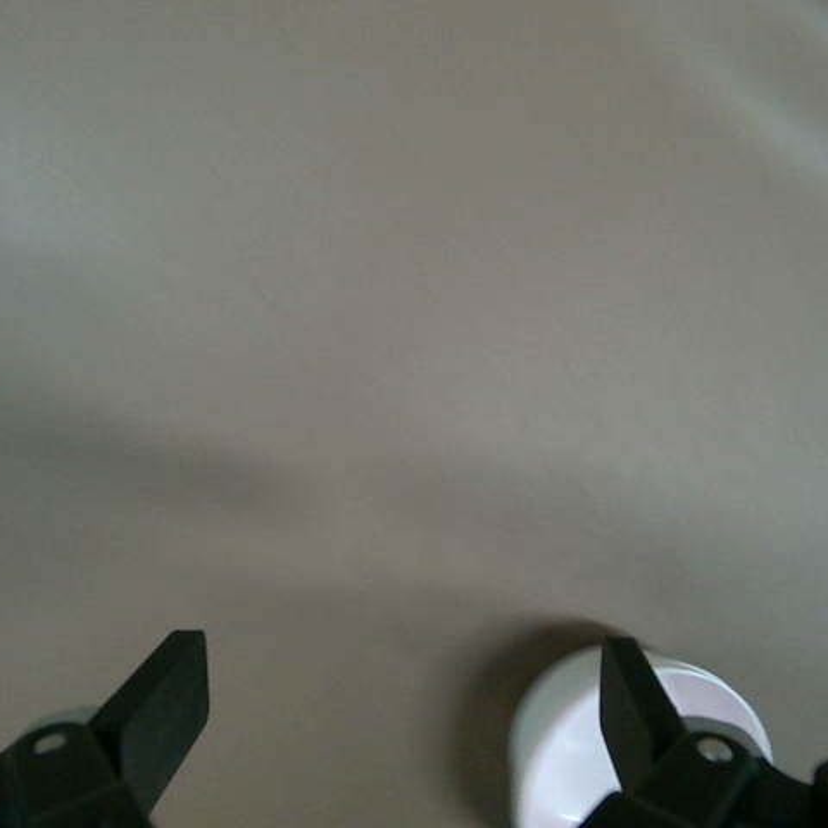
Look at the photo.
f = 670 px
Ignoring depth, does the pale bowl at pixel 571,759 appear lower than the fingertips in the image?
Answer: yes
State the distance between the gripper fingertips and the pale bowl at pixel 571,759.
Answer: 16.6 cm
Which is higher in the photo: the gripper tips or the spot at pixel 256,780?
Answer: the gripper tips
